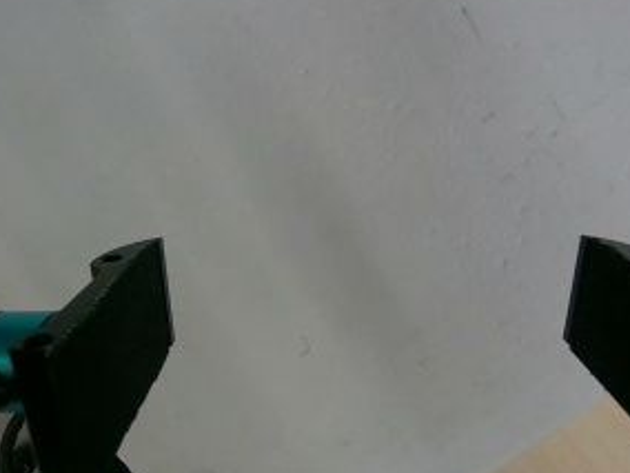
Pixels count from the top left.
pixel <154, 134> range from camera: 7.9 in
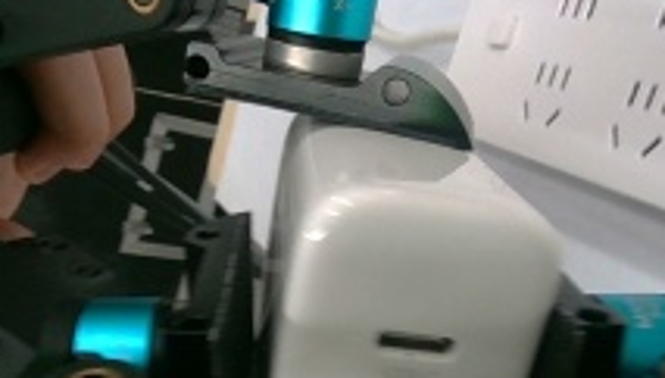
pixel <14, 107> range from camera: 5.8 in
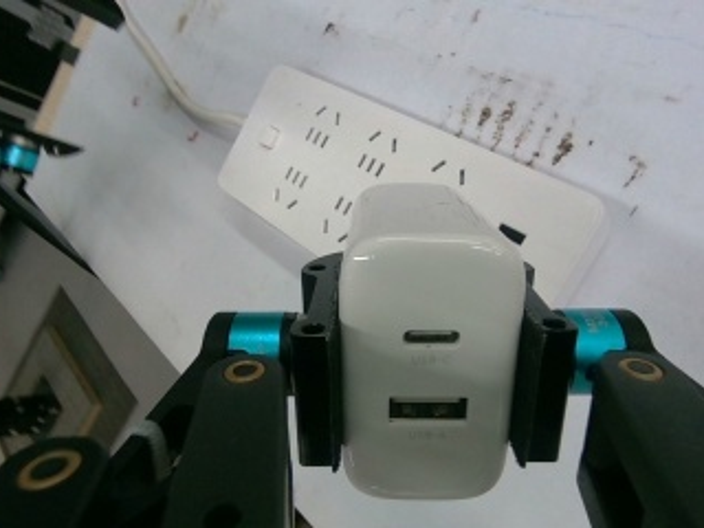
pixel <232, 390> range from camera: 2.6 in
